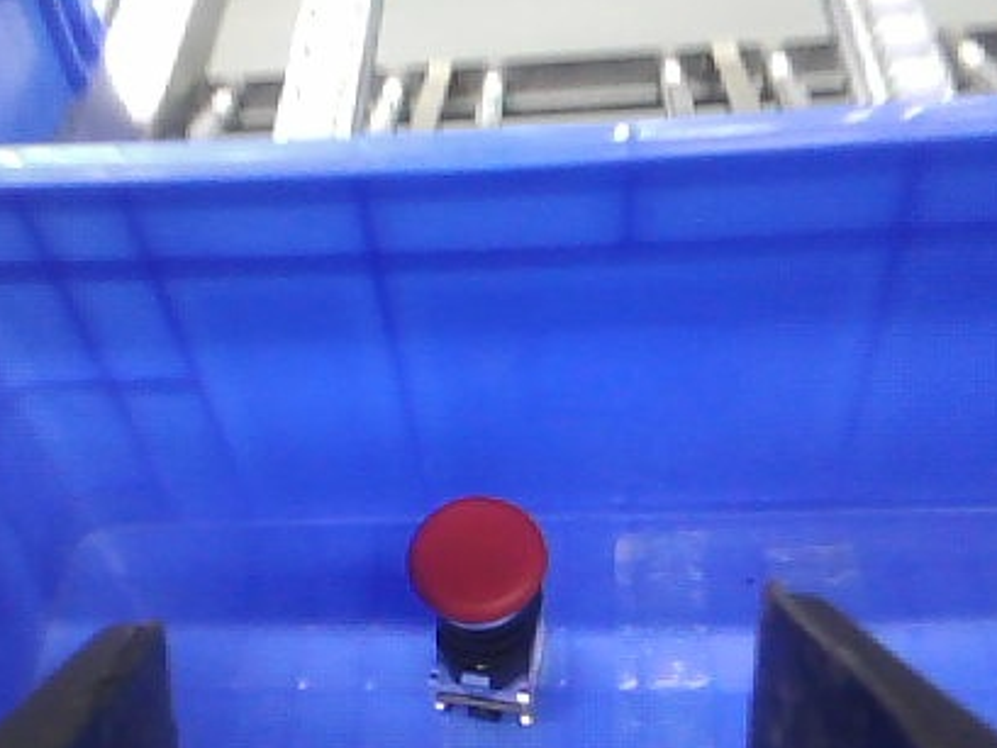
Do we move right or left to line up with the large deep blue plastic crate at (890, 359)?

right

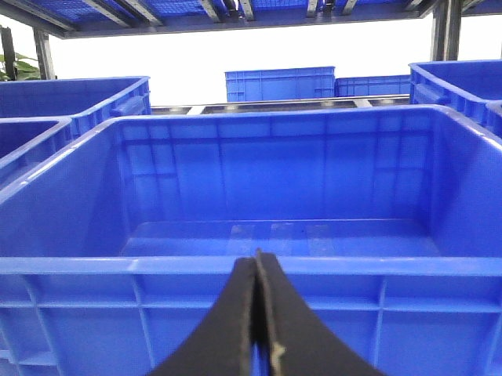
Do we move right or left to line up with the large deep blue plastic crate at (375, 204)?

right

